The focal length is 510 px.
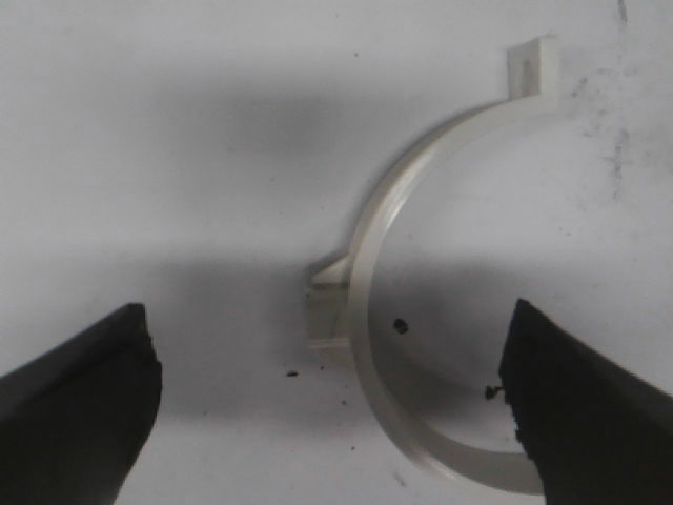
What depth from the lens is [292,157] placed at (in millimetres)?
157

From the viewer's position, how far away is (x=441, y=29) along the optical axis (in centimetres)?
15.7

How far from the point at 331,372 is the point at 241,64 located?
0.10 meters

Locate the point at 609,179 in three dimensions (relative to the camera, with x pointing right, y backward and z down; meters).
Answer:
(0.086, -0.165, -0.016)

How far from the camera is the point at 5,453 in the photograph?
0.06 m

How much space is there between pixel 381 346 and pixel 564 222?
2.77 inches

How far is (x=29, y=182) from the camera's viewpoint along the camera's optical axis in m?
0.15

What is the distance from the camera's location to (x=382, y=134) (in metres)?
0.16

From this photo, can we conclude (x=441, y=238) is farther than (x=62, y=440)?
Yes

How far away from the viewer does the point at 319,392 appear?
165 millimetres

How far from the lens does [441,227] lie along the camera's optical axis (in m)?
0.16

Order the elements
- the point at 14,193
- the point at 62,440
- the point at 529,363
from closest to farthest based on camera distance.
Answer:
the point at 62,440, the point at 529,363, the point at 14,193

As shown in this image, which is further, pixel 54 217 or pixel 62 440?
pixel 54 217

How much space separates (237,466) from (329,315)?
0.06 m

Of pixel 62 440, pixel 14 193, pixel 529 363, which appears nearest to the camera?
pixel 62 440

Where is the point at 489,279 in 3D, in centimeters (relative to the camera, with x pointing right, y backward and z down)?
(4.9, -16.5, 1.6)

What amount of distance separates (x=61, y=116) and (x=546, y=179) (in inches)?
5.82

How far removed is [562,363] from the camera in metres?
0.09

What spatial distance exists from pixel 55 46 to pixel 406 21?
103 mm

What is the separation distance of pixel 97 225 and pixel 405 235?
93 millimetres

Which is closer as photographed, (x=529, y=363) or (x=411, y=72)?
(x=529, y=363)

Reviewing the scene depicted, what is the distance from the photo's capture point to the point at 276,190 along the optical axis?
0.16 m

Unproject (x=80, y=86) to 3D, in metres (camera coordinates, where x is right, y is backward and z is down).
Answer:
(-0.075, -0.151, -0.041)
